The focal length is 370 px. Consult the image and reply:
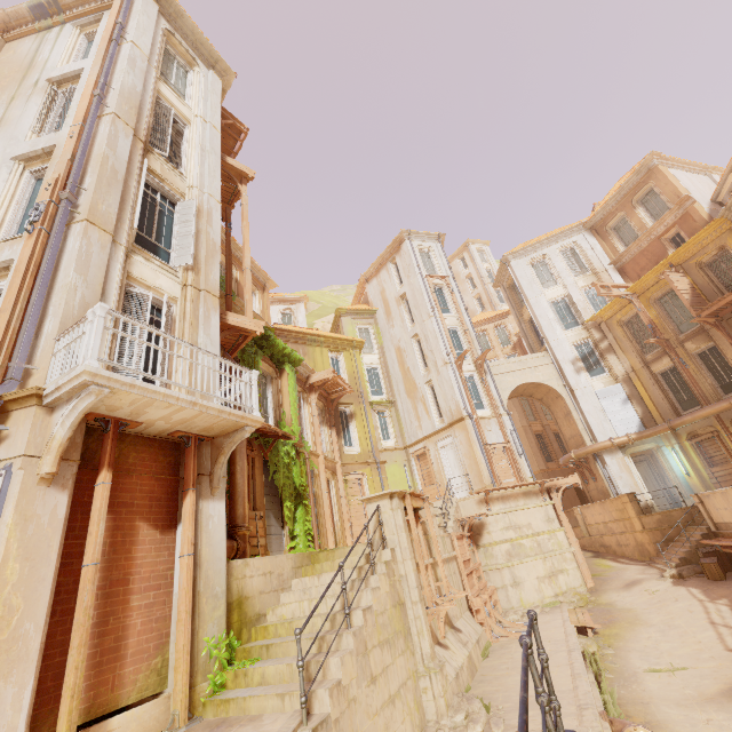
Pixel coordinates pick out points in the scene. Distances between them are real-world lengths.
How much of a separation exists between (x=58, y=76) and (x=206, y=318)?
9.40m

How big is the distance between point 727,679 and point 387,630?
9209 millimetres

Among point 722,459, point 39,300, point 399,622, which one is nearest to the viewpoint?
point 39,300

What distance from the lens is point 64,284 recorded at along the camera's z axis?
6.45 metres

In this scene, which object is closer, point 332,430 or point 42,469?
point 42,469

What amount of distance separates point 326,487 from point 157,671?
11.9m

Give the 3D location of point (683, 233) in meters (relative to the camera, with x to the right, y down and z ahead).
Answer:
(19.47, -8.10, 22.45)

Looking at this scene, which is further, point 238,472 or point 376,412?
point 376,412

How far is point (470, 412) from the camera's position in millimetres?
22859

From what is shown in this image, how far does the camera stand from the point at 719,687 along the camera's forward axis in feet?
29.1

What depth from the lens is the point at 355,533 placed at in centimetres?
1866

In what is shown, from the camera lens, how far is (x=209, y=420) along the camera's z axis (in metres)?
6.71

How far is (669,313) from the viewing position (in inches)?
850

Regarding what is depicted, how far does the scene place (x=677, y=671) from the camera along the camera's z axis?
988cm

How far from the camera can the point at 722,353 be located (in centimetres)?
1903

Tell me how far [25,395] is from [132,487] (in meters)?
2.16

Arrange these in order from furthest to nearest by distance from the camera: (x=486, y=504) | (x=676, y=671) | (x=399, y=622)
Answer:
1. (x=486, y=504)
2. (x=676, y=671)
3. (x=399, y=622)

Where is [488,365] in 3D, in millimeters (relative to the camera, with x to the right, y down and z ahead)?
(8314, -39, 24750)

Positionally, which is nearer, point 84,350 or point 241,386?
point 84,350

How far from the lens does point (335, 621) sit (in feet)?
21.2

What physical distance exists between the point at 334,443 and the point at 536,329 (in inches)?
734

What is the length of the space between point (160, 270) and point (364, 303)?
26.2m

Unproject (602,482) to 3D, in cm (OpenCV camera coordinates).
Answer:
(1435, 705, 2223)
